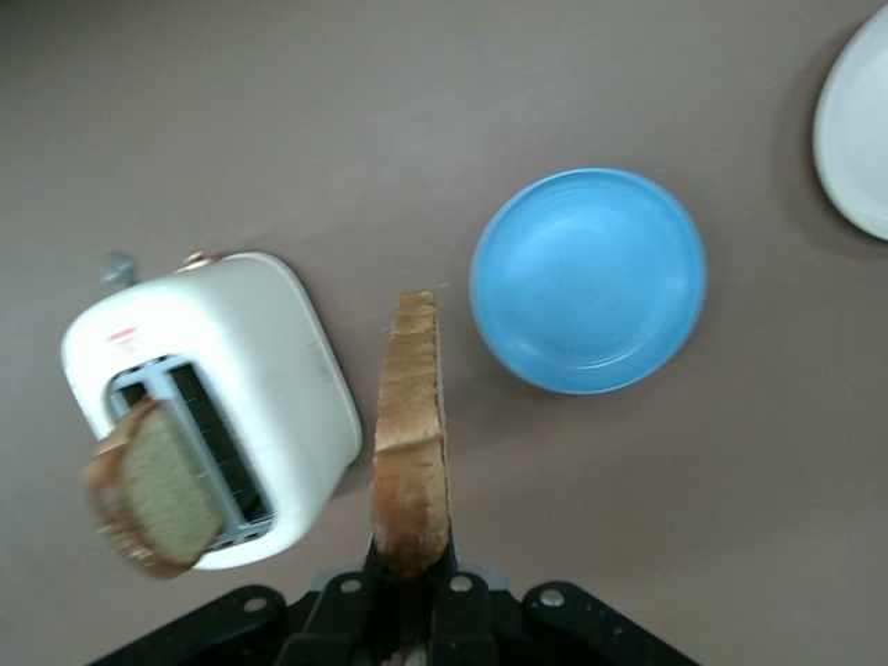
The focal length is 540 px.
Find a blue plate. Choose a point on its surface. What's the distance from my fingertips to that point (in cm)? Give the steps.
Where the fingertips would meet: pixel (414, 542), depth ≈ 16.4 cm
Blue plate: pixel (588, 278), depth ≈ 48.6 cm
Forward = object depth - fingertip depth = 48.6 - 16.4 = 32.2 cm
Right of the fingertips ≈ 13.7 cm
Down from the fingertips ≈ -11.7 cm
Total distance = sqrt(forward^2 + right^2 + down^2) = sqrt(32.2^2 + 13.7^2 + (-11.7)^2) = 36.9 cm
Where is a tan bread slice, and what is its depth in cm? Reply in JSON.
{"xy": [411, 444], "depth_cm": 13.6}
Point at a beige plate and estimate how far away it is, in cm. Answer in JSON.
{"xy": [859, 125], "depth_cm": 43.6}
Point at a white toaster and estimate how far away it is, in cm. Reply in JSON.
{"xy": [265, 348], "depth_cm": 40.2}
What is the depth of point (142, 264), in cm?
52.0
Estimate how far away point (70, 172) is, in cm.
50.2
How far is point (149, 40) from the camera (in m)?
0.467
